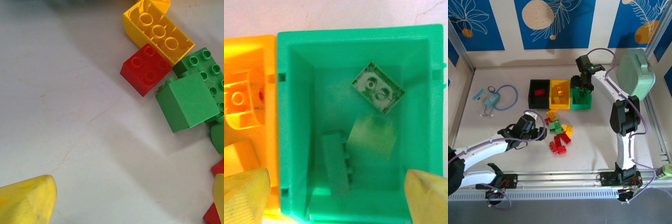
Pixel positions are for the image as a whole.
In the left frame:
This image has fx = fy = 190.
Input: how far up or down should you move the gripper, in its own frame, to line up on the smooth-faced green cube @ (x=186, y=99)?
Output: 18 millimeters up
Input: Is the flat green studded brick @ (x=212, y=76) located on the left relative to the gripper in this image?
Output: no
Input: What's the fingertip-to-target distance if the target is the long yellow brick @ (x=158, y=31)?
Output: 138 millimeters
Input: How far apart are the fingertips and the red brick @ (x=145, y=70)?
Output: 98 millimeters
